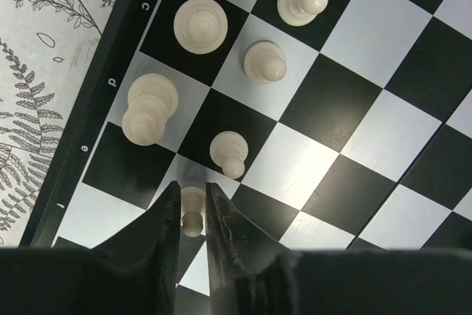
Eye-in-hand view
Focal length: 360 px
side-to-side offset of the board located at (391,133) from fingertips
[a] 8.4 cm left [b] 8.4 cm right
b

At what distance from the camera does the board located at (391,133) appear?
[a] 23.1 cm [b] 54.7 cm [c] 15.0 cm [d] 35.6 cm
c

Is the small cream pawn located at (301,0) inside 3.5 cm of the manipulator's finger tips?
[a] Yes [b] No
b

